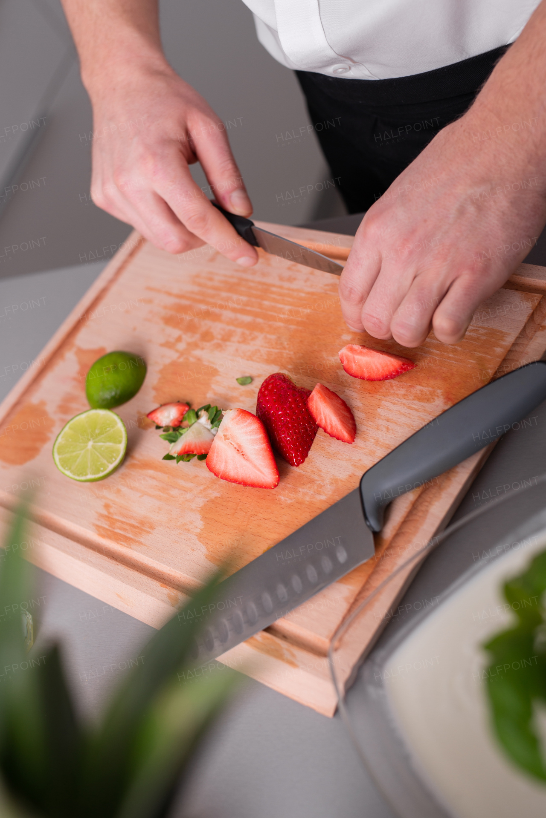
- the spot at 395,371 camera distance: 37.8 centimetres
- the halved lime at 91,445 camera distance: 40.4 centimetres
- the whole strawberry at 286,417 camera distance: 37.3 centimetres
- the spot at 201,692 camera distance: 19.3 centimetres
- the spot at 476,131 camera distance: 33.4 centimetres
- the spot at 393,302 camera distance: 36.1 centimetres
